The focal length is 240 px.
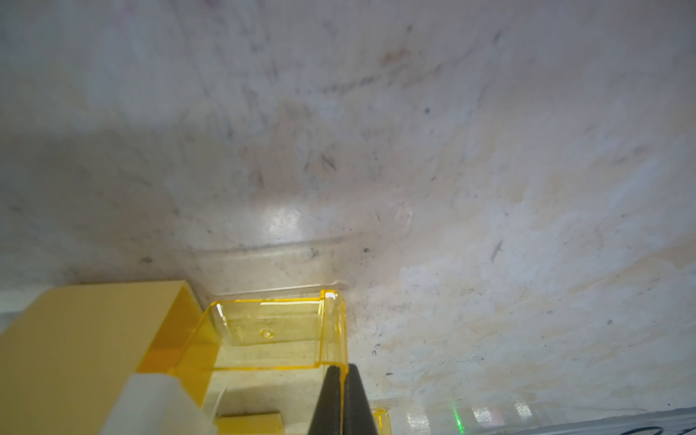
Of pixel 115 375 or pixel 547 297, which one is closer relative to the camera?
pixel 115 375

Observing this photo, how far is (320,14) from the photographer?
5.2cm

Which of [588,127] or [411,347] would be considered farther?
[411,347]

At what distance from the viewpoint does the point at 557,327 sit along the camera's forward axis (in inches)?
5.56

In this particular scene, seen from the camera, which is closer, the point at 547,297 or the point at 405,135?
the point at 405,135

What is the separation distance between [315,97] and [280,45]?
0.012m

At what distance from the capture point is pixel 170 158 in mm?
67

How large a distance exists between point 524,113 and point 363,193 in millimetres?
50

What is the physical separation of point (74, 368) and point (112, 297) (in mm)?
22

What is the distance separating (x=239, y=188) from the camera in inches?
2.93

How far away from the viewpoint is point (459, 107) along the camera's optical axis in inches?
2.60

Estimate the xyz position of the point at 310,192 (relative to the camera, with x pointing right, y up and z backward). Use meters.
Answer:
(-0.011, 0.010, -0.077)

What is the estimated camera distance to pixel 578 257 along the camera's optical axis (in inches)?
4.18

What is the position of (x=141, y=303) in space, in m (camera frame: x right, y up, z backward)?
(-0.071, -0.025, -0.085)

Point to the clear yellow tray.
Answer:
(278, 331)

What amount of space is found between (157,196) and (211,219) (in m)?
0.016

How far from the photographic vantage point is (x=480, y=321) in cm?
13.0

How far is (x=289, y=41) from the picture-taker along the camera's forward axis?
5.5cm
